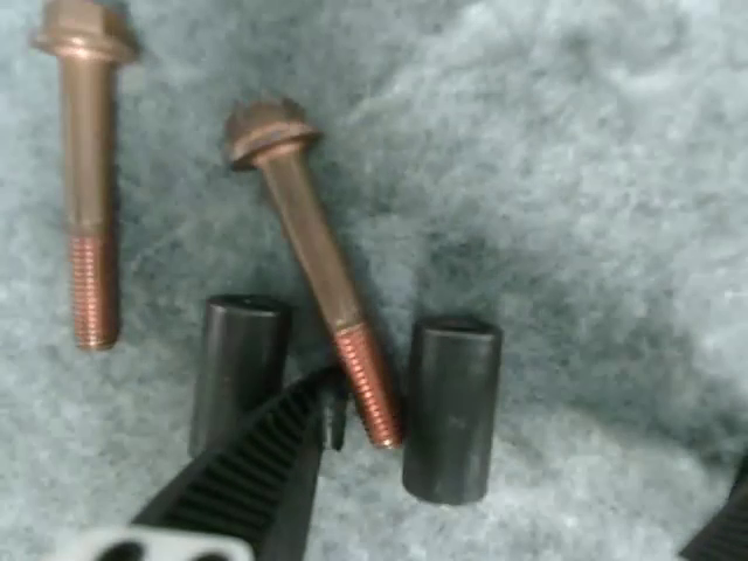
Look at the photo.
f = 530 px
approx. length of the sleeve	4 centimeters.
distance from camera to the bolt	11 centimeters.
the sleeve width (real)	2 centimeters.
